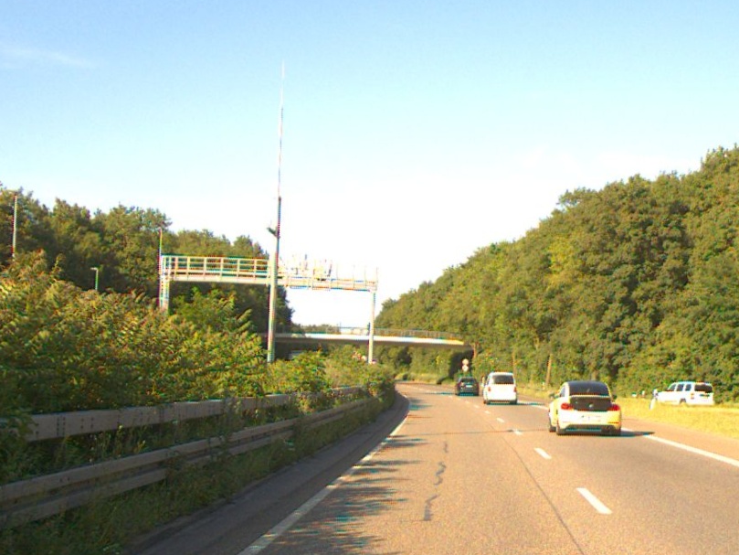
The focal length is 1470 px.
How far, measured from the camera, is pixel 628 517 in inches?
646

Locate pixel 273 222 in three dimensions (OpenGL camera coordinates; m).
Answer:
(-2.19, 1.20, -34.76)

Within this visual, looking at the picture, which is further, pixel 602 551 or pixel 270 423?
pixel 270 423

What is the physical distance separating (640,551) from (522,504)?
4.91 metres

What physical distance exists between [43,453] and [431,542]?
12.2 feet

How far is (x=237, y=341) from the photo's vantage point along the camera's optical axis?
28.5m

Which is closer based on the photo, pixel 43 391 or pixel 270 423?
pixel 43 391

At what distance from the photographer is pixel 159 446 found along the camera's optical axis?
51.2ft

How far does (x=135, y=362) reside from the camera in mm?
14735

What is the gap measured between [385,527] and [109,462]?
9.43 feet

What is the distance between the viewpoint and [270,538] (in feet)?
46.4

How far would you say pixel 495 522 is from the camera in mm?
15874

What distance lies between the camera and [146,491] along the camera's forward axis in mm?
15257

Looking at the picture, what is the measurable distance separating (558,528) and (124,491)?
4822 millimetres

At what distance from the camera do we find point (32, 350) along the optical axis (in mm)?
12705

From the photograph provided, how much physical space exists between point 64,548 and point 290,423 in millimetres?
14831

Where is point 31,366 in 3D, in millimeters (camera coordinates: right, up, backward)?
(-2870, -733, -12995)

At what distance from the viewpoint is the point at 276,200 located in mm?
34998

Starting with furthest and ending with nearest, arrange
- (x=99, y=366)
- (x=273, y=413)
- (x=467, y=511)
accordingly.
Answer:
(x=273, y=413) > (x=467, y=511) > (x=99, y=366)

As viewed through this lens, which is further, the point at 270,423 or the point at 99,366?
the point at 270,423

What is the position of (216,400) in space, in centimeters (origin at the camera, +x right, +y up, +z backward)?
(-213, -166, -2107)

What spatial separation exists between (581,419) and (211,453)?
2216 cm

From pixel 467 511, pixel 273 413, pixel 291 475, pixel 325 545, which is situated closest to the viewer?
pixel 325 545
